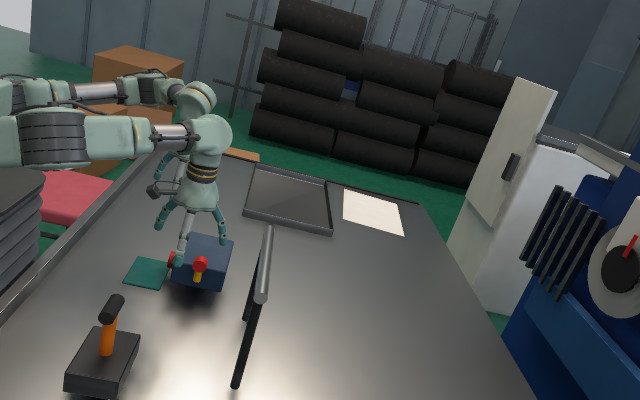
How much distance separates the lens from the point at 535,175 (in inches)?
120.73

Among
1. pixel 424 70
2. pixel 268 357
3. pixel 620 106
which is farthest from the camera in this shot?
pixel 620 106

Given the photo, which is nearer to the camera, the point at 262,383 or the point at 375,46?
the point at 262,383

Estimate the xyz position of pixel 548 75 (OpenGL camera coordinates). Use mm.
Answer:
(2641, 1439, -5578)

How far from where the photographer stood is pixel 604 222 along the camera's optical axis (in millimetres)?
1642

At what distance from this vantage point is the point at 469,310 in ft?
5.493

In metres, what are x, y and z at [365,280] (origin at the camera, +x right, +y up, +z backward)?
(0.157, -0.277, -1.661)

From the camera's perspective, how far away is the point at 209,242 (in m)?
1.393

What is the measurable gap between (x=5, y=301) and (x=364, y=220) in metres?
1.399

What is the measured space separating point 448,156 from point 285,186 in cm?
400.7

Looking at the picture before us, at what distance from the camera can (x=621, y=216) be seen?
1584 millimetres

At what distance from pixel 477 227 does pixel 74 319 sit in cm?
293.4

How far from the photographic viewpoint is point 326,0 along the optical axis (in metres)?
6.313

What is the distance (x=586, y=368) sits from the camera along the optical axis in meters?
1.556

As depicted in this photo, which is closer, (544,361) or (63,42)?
(544,361)

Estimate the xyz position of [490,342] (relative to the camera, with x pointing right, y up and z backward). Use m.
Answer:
(0.539, -0.451, -1.526)

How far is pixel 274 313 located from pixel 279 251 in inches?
13.98

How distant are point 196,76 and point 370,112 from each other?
8.643 ft

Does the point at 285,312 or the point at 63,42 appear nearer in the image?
the point at 285,312

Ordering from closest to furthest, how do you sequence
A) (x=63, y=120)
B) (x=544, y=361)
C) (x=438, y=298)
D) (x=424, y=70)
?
(x=63, y=120), (x=438, y=298), (x=544, y=361), (x=424, y=70)

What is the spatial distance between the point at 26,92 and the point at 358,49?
14.604 feet

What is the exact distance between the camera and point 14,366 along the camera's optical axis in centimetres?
95.9

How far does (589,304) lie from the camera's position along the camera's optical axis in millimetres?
1703
